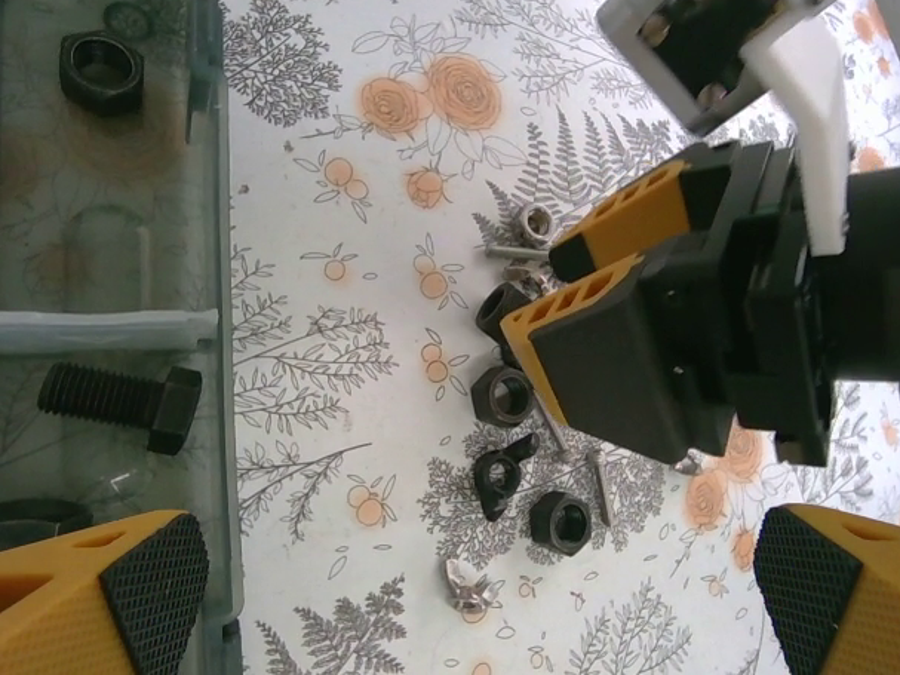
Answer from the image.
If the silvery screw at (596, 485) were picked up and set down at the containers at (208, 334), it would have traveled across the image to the left.
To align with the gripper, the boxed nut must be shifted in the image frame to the right.
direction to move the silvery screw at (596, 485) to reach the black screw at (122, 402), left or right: left
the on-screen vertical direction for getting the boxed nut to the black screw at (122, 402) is down
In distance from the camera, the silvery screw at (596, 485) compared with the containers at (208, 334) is farther.
